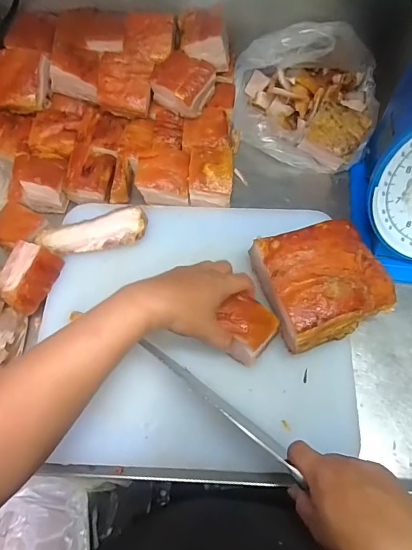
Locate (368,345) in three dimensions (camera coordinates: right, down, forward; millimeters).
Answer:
(217, 94, 532)

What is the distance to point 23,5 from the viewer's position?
64.9 cm

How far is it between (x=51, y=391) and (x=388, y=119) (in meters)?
0.550

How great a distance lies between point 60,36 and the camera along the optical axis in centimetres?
62.2

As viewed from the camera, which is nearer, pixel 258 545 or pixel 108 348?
pixel 258 545

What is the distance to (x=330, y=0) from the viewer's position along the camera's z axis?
0.642 metres

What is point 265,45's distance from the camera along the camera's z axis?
629 millimetres

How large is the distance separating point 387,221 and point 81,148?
0.447m

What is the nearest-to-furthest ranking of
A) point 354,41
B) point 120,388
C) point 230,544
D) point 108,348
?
point 230,544, point 108,348, point 120,388, point 354,41

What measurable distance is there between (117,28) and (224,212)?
0.335 meters

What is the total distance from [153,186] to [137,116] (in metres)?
0.122

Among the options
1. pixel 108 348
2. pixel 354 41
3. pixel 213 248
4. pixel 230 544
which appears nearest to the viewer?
pixel 230 544

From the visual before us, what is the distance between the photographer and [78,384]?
34.2cm

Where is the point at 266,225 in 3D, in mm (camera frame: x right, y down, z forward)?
(88, -72, 581)

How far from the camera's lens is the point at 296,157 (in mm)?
633

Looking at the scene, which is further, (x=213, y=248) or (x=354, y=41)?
(x=354, y=41)

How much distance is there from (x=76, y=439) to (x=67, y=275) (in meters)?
0.209

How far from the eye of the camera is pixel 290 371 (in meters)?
0.487

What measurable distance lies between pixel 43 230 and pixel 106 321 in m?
0.264

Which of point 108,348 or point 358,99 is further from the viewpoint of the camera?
point 358,99

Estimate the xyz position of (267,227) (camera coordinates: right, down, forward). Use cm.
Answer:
(8.9, -6.9, 57.9)

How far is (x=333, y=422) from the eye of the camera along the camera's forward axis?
46.1cm

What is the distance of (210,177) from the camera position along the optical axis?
0.576 m
